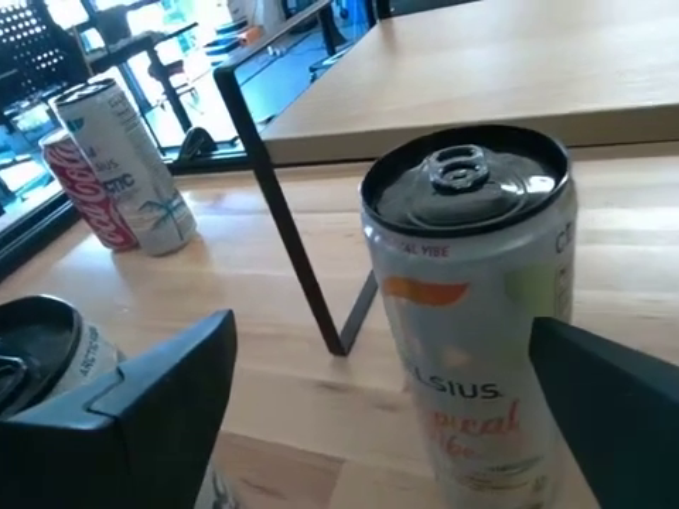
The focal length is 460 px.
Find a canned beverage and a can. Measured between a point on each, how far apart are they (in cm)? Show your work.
Canned beverage: at (470, 202), depth: about 11.6 cm
Can: at (95, 112), depth: about 36.1 cm
Difference in the image plane: about 25.3 cm
Depth difference = 36.1 - 11.6 = 24.5 cm
Distance = sqrt(difference in the image plane^2 + depth difference^2) = sqrt(25.3^2 + 24.5^2) = 35.2 cm
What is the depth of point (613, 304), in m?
0.267
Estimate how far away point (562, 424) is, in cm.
9.4
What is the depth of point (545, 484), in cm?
17.4
